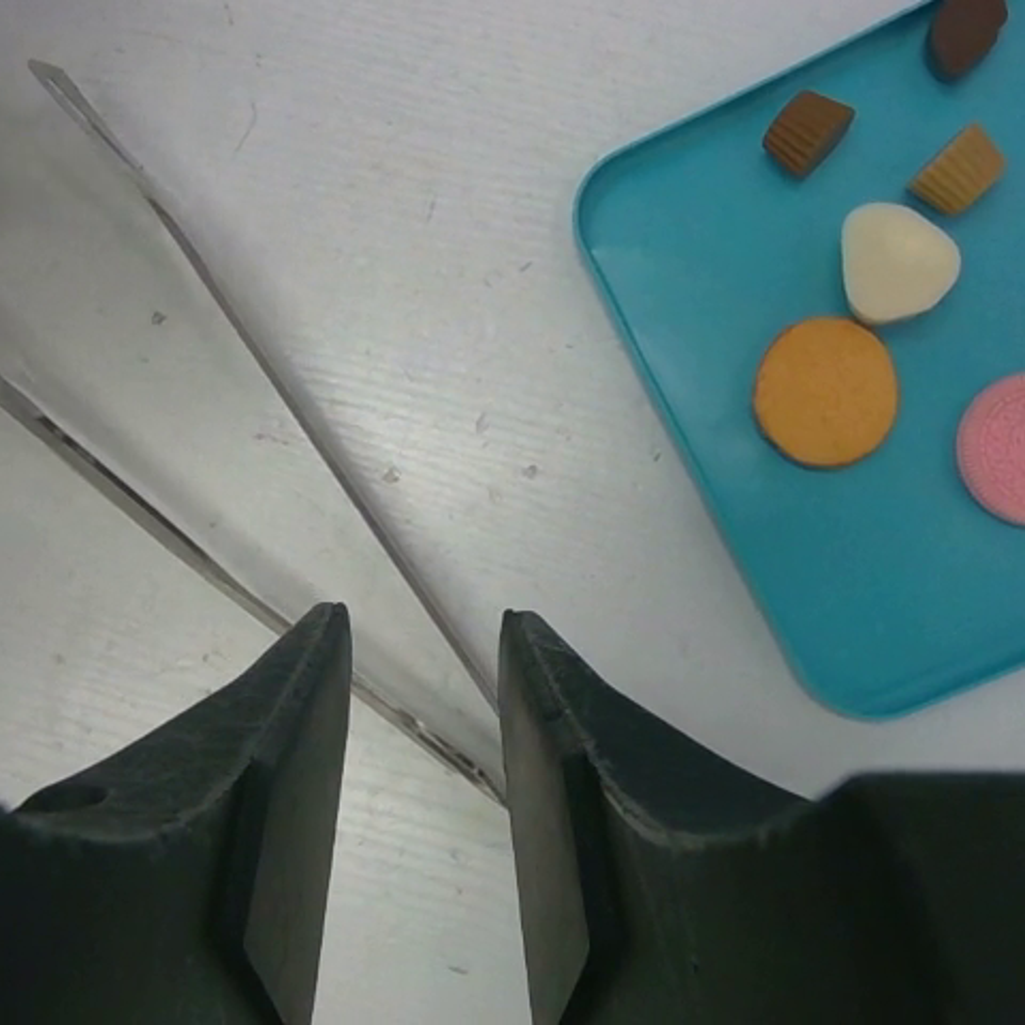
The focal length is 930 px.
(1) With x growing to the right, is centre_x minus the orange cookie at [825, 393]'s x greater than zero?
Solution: no
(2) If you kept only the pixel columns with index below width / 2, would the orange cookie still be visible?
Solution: no
